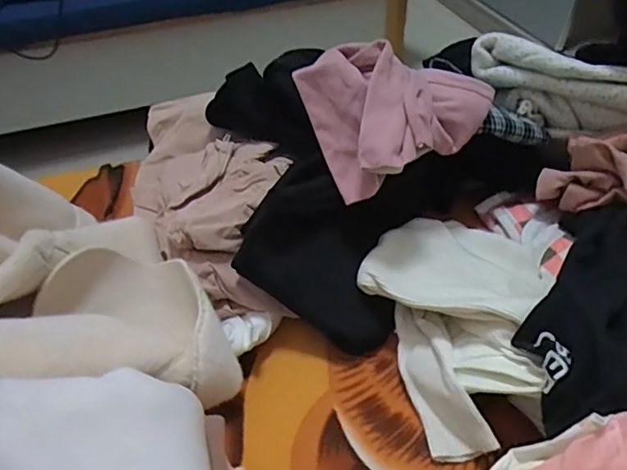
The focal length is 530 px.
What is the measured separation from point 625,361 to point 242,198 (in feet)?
1.385

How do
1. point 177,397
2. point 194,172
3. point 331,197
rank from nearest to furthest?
point 177,397
point 331,197
point 194,172

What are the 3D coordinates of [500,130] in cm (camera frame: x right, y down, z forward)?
(22.9, -12.9, 64.6)

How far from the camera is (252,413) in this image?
54.3 cm

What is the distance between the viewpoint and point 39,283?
1.655 ft

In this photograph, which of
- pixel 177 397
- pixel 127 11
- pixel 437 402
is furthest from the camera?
pixel 127 11

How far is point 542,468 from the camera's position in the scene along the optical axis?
0.388 meters

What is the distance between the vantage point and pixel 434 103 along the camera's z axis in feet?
1.934

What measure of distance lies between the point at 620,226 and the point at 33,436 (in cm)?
60.5

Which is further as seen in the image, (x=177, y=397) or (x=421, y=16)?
(x=421, y=16)

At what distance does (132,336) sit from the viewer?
476mm

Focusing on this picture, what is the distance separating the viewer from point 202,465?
0.345m

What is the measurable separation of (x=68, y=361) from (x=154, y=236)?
25.2 cm

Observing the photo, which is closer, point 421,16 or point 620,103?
point 620,103

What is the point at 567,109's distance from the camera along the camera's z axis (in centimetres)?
68.2

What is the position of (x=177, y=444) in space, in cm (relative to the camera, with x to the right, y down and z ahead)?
(-8.8, 13.5, 33.8)

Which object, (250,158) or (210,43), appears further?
(210,43)

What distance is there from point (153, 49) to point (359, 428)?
1.362 meters

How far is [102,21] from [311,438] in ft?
4.088

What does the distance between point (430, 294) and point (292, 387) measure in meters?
0.179

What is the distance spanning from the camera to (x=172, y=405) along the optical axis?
1.160 feet

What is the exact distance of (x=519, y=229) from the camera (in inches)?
26.73

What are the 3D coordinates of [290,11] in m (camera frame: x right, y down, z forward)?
(-0.073, -0.707, 1.661)
